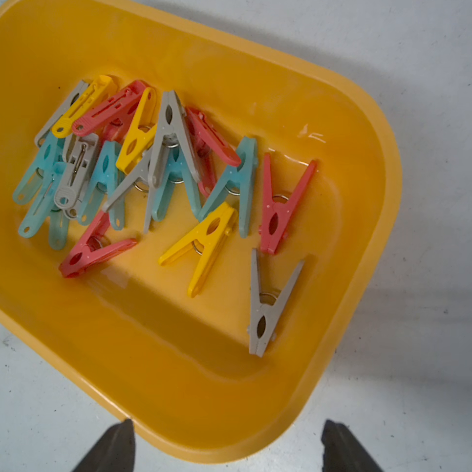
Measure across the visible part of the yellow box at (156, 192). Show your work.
Physical size ≈ 16.6 cm
Edge pixels: (69, 377), (231, 35)
Size in pixels = √((231 - 69)² + (377 - 35)²) = 378 px
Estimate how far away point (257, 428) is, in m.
0.13
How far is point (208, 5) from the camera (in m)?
0.23
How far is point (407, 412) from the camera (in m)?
0.17
